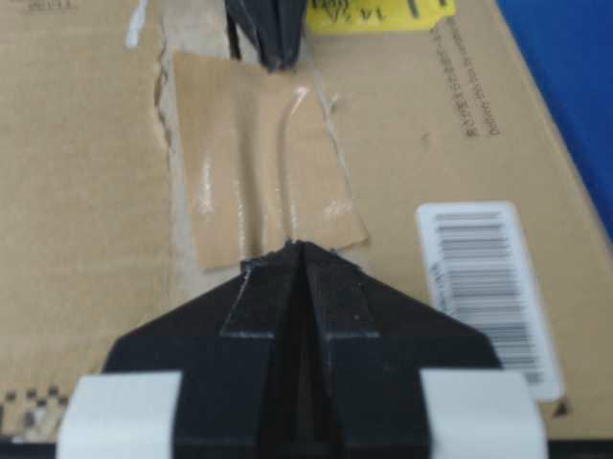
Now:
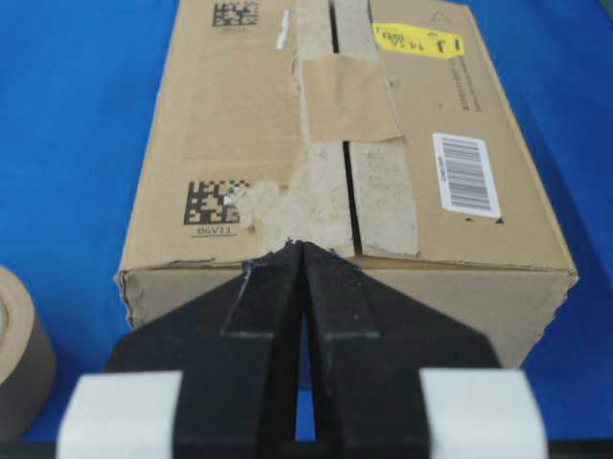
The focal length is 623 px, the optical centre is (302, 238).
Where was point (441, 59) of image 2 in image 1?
[417, 34]
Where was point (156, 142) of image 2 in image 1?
out of view
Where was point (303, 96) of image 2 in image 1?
[179, 150]
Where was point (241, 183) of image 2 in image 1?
[59, 388]
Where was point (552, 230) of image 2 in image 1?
out of view
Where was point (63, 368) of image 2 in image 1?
out of view
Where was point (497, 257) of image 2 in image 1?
out of view
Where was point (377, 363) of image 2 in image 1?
on the gripper
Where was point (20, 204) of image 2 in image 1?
out of view
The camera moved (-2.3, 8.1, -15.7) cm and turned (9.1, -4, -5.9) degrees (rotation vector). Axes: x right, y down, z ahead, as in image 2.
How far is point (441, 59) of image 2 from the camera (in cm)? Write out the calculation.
In image 1: (417, 34)
Lens distortion: small
With the camera's turn undone = (417, 34) rotated by (-9.1, 4, 5.9) degrees = (473, 151)
Shift in y = 151 − 59 = 92 px
Pixels from centre = 151 − 238 = -87 px
Depth = (focal length × move down − pixels from centre × move ahead) ÷ shift = (623 × 8.1 − (-87) × (-15.7)) ÷ 92 = (5046.3 − 1365.9) ÷ 92 = 3680.4 ÷ 92 = 40.0 cm
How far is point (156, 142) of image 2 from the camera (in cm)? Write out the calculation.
In image 1: out of view, so can't triangulate
Depth by eye ≈ 32.3 cm
